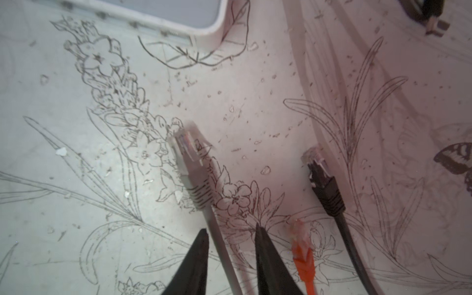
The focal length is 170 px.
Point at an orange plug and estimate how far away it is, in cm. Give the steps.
Pixel: (301, 245)
Edge pixels: (293, 259), (313, 256)
Apparent size = √((313 - 293)² + (259 - 256)²) = 20 px
Real size ≈ 1.4 cm
Distance = focal length · real size / apparent size = 170 · 1.4 / 20 = 11.9 cm
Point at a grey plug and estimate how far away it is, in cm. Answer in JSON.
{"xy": [191, 163], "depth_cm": 9.5}
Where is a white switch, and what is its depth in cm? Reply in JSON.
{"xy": [153, 15], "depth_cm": 7.0}
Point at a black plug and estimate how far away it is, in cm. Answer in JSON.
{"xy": [321, 173], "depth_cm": 10.2}
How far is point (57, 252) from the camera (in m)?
0.103
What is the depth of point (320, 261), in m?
0.124
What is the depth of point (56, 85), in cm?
9.0
